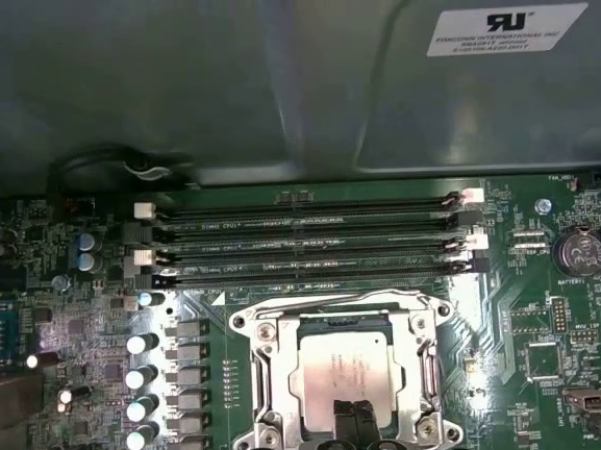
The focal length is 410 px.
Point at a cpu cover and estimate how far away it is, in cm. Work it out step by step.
Location: (342, 317)
Edges: (251, 377), (438, 371)
Span in the image = √((438 - 251)² + (377 - 371)²) = 187 px
Physical span ≈ 8.3 cm
Distance from the camera = focal length · physical span / span in the image = 410 · 8.3 / 187 = 18.2 cm
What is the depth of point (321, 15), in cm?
8.5
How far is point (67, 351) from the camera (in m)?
0.186
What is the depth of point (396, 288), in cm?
19.0
